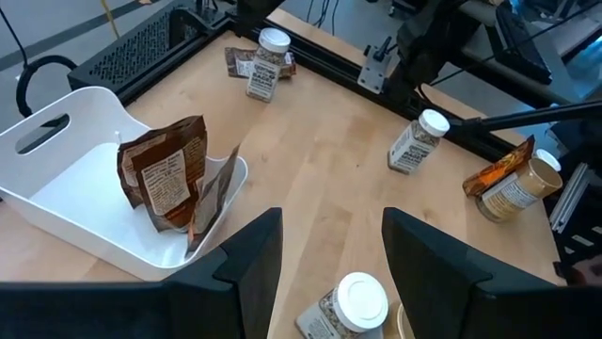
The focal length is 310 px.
Find the white-topped jar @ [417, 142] in the camera frame (x right, y down, z forward) and report its coordinates in cm.
(17.3, -4.5, 46.2)
From the gripper camera's point of view, where exactly is the dark brown packet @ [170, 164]? Please answer with x, y, z in cm using the axes x right, y down, z forward.
(-11.6, -0.7, 26.6)
